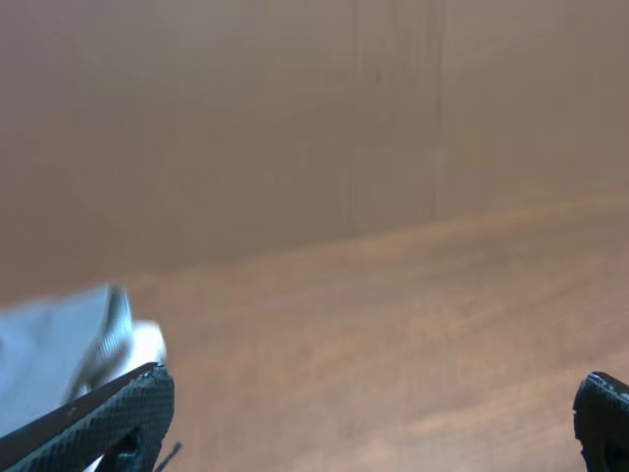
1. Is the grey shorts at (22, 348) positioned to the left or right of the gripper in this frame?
Relative to the gripper, the grey shorts at (22, 348) are on the left.
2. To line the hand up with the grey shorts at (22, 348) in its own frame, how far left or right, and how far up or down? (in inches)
The alignment correction needed for the grey shorts at (22, 348) in the gripper's frame is 9.8 inches to the left and 5.0 inches down.
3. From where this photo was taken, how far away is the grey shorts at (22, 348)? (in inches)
The distance between the lens and the grey shorts at (22, 348) is 11.6 inches.
